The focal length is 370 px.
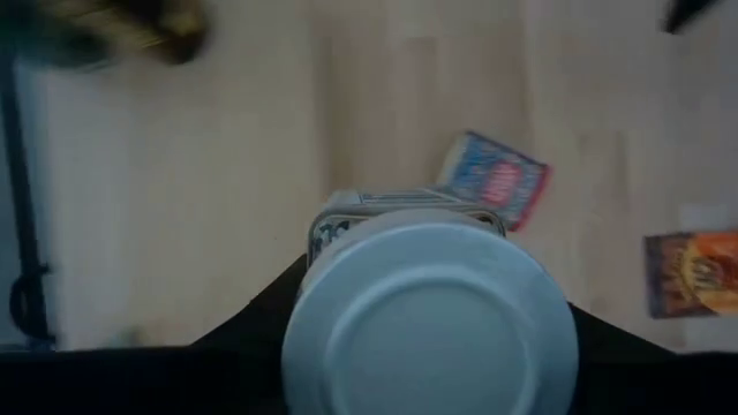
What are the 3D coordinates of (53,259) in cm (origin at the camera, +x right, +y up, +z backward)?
(-36.0, -5.5, -41.7)

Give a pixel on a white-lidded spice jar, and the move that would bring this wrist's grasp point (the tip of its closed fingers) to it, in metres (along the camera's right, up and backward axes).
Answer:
[429, 317], offset (-0.001, 0.002, 0.051)

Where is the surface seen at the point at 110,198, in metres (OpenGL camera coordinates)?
(-0.288, 0.013, -0.407)

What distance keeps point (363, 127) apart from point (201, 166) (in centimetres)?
17.7

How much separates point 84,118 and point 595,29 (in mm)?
532

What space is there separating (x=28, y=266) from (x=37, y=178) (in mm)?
102

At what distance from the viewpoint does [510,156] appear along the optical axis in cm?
31.4

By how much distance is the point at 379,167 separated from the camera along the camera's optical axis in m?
0.370

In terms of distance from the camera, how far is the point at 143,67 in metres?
0.396

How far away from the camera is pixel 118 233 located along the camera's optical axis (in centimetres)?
40.7

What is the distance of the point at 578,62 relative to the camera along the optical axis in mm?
346

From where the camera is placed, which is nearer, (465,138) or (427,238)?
(427,238)

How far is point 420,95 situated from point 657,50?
21.9cm

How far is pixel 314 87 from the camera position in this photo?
37.6 cm

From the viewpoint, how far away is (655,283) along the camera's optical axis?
344 millimetres

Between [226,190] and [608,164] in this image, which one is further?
[226,190]

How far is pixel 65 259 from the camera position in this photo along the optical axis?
416mm

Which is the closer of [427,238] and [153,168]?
[427,238]
